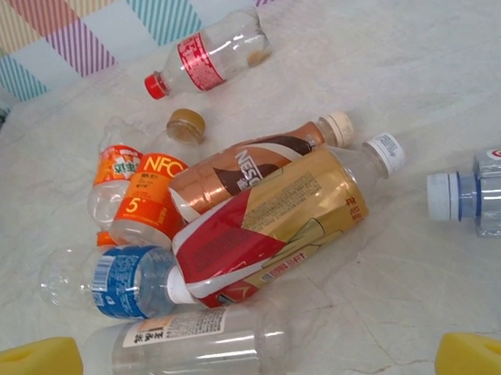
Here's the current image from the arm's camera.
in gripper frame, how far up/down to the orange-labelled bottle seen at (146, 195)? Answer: down 51 millimeters
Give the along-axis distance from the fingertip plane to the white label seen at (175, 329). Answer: approx. 121 millimeters
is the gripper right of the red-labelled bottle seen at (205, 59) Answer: yes
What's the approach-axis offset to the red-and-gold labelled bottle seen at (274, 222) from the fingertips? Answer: approx. 152 millimeters
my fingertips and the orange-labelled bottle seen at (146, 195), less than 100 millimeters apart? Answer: no
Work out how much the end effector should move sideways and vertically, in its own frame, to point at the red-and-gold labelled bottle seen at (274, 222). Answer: right 13 millimeters and down 39 millimeters
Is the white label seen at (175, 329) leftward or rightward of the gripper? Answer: left
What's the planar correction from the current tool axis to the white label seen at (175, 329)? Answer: left 55 millimeters and down 106 millimeters
